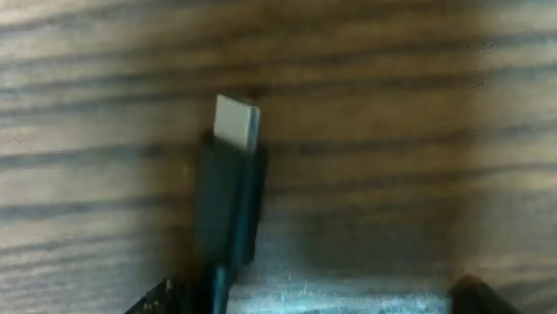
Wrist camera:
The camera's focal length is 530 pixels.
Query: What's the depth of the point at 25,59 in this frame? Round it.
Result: About 9 cm
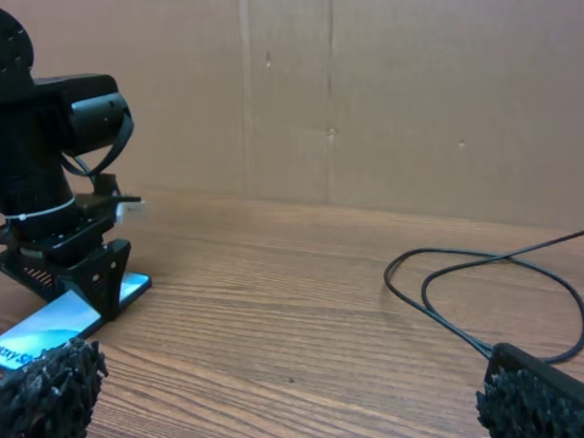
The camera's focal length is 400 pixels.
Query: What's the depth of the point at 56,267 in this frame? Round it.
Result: About 34 cm
